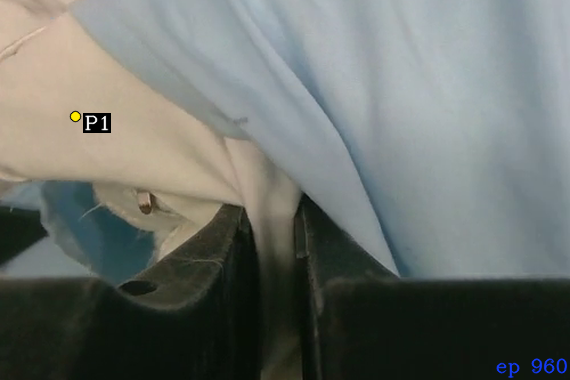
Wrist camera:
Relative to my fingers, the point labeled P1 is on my left.
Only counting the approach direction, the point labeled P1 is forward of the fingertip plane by 1.7 cm.
